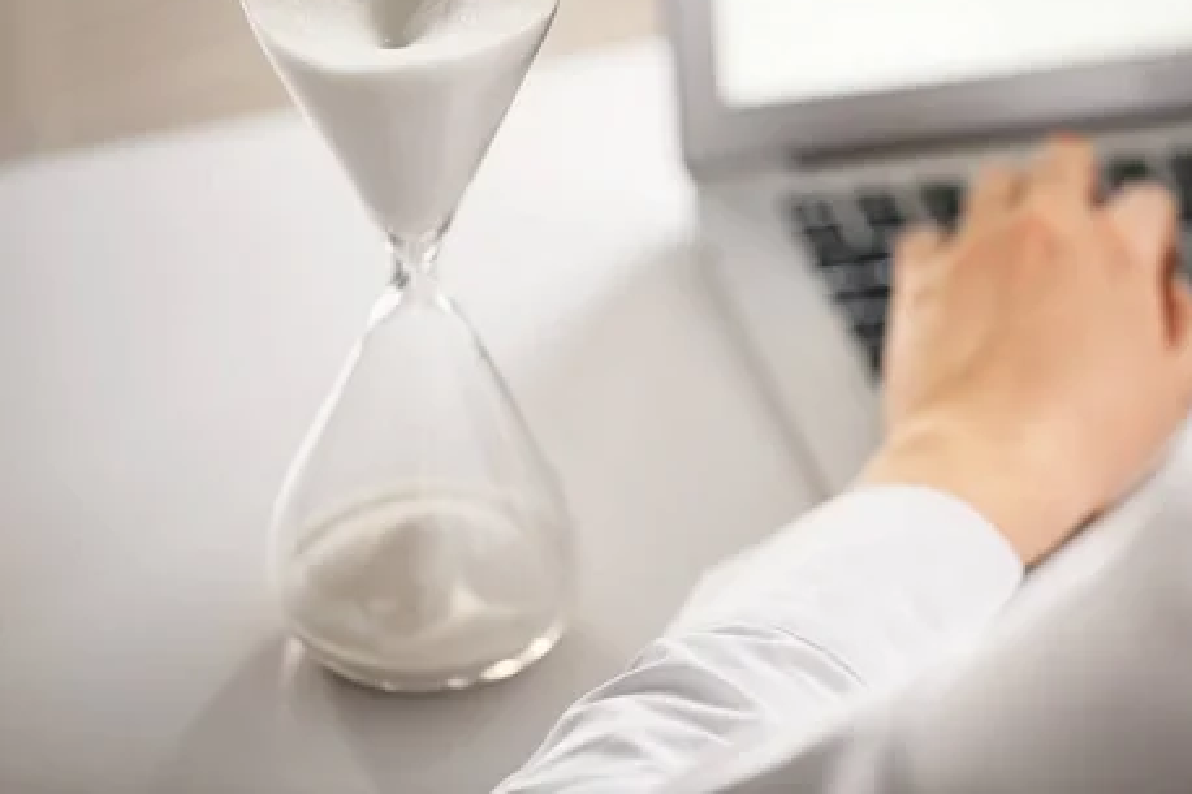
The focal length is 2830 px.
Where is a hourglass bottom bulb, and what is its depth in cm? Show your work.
Location: (428, 589)
Endpoints: (284, 594), (563, 587)
Apparent span = √((563 - 284)² + (594 - 587)²) = 279 px
Physical span ≈ 5.8 cm
Depth = focal length · physical span / apparent span = 2830 · 5.8 / 279 = 58.8 cm
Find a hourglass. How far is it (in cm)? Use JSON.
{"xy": [412, 123], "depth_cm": 54.2}
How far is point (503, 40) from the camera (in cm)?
54.2
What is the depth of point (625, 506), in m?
0.637
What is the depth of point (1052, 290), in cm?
68.7
